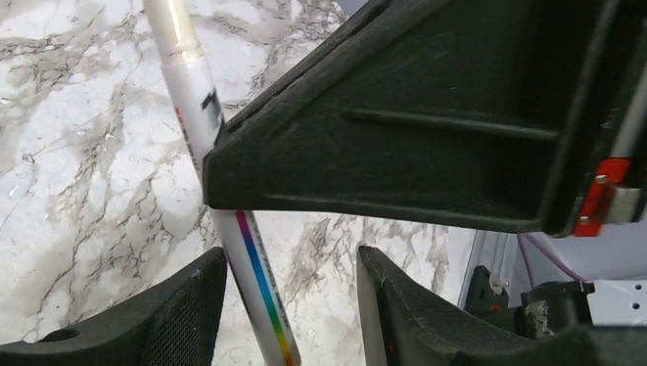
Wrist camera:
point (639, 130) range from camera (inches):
4
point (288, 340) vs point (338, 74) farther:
point (288, 340)
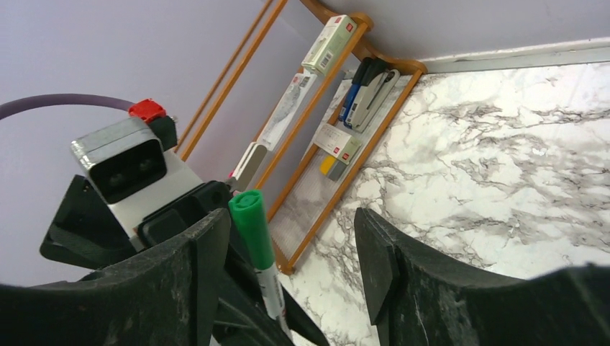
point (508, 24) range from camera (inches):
18
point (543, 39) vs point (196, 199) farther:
point (543, 39)
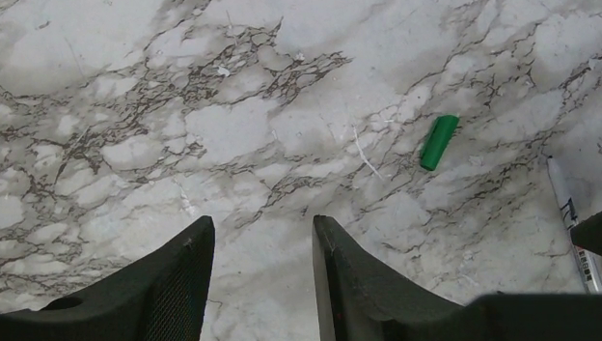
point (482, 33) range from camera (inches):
13
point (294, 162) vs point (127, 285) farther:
point (294, 162)
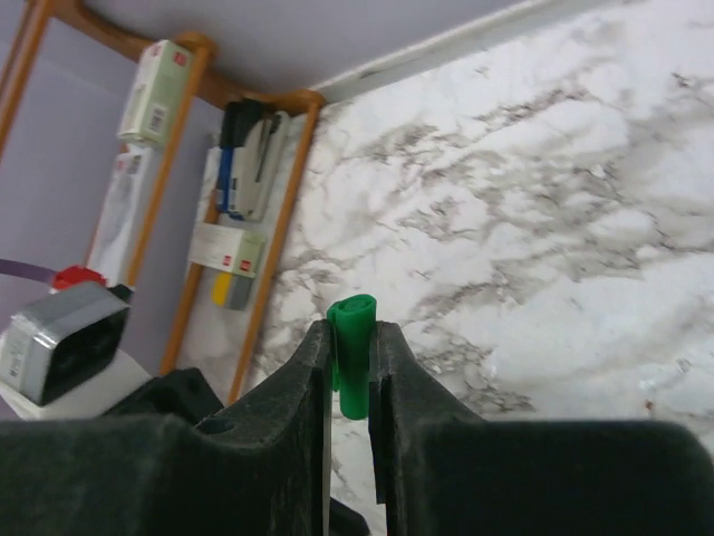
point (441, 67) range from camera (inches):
19
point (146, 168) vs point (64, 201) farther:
point (64, 201)
